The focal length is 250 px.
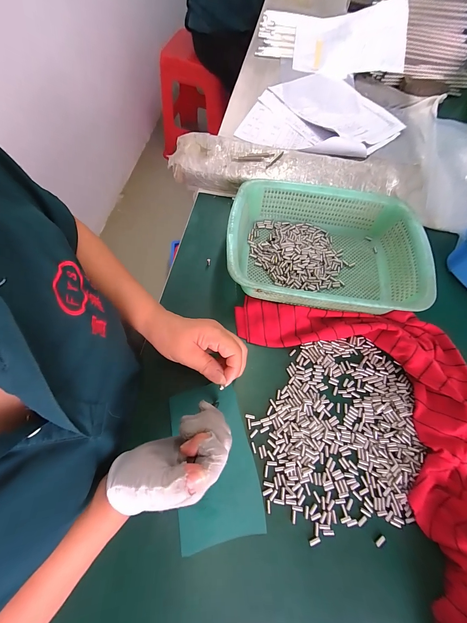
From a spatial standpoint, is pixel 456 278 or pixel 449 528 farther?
pixel 456 278

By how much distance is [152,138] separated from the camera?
1611mm

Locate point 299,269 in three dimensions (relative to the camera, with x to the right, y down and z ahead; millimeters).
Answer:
(111, -70, 427)

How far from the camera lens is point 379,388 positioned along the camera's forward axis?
1.230 ft

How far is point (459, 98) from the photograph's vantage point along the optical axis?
709mm

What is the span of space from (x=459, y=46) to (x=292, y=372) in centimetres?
101.4

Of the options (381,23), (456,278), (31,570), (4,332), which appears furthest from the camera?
(381,23)

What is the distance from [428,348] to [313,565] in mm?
322

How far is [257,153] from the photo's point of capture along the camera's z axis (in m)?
0.505

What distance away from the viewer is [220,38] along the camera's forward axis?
102.1cm

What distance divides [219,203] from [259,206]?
80mm

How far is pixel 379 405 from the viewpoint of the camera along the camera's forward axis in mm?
362

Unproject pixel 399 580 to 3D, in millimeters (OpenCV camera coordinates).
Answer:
(189, 306, 289)

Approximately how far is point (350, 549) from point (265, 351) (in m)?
0.251

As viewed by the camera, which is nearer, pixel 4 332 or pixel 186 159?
pixel 4 332

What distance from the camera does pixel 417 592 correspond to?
28.8cm

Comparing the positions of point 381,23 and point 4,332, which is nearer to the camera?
point 4,332

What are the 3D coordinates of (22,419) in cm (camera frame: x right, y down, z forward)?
(-14.0, 7.1, 16.8)

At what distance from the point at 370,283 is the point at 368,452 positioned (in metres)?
0.263

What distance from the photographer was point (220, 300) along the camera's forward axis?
435mm

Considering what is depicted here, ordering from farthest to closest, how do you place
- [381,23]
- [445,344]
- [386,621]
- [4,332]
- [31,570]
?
[381,23] > [445,344] > [386,621] > [31,570] > [4,332]

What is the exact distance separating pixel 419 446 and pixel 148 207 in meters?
1.516

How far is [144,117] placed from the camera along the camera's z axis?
1.402 meters
